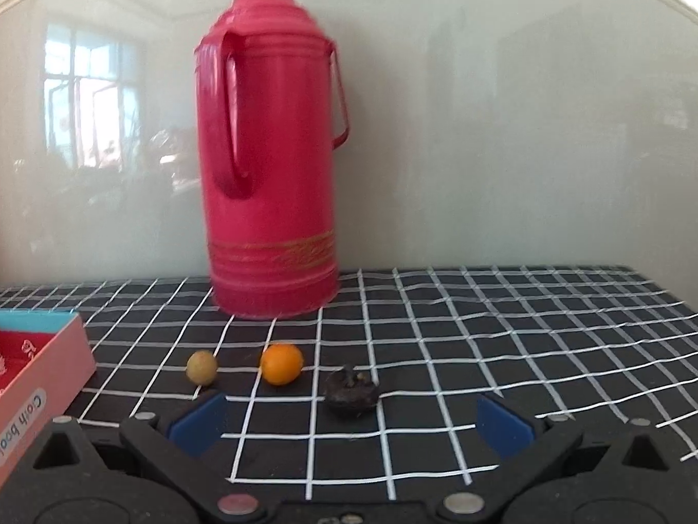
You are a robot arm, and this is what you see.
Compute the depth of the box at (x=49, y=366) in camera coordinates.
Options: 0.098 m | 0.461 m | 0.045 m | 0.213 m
0.213 m

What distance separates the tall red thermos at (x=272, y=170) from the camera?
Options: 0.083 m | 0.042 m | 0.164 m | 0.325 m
0.325 m

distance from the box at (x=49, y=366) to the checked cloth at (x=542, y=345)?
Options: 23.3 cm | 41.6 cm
41.6 cm

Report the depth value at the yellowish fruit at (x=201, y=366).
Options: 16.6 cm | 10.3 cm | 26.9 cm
26.9 cm

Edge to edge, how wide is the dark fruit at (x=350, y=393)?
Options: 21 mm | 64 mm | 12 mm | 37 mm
37 mm

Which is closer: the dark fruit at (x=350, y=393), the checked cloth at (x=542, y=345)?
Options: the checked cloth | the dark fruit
the dark fruit

